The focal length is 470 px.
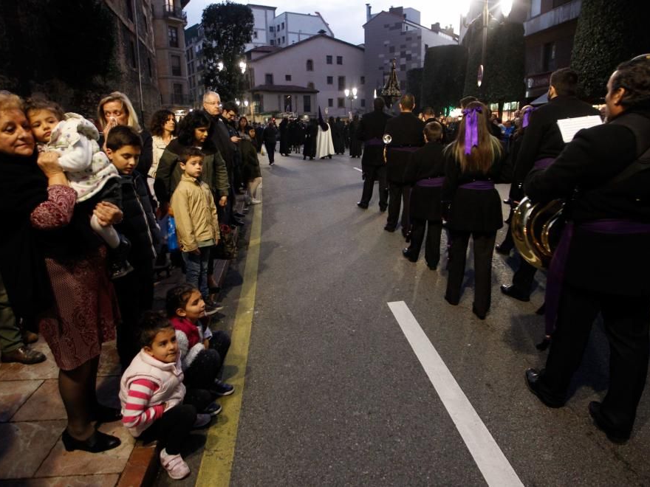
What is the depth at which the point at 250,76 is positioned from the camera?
218 ft

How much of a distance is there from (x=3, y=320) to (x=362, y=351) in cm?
274

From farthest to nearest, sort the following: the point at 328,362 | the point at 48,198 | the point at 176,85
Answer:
the point at 176,85 → the point at 328,362 → the point at 48,198

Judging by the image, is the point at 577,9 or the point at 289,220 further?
the point at 577,9

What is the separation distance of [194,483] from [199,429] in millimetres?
445

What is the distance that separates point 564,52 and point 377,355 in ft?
94.9

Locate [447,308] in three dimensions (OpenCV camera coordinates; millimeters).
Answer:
(1205, 645, 4661)

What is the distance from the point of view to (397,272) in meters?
5.72

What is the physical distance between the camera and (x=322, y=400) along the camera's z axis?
10.2 ft

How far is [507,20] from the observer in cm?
2930

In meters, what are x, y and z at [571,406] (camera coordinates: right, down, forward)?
(1.59, 1.05, 3.07)

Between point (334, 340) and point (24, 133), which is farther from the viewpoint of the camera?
point (334, 340)

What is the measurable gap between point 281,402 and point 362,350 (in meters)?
0.92

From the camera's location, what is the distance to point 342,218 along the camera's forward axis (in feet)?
28.5

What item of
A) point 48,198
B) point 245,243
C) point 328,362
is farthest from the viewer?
point 245,243

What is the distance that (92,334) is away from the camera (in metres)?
2.42

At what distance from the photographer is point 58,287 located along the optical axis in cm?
227

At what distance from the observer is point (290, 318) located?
14.6ft

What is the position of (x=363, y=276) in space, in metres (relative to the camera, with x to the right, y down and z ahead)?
(0.46, 0.39, 5.57)

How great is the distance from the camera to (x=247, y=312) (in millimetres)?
4607

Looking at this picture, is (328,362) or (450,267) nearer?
(328,362)

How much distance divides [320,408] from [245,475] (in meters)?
0.69

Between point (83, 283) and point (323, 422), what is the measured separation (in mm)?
1609
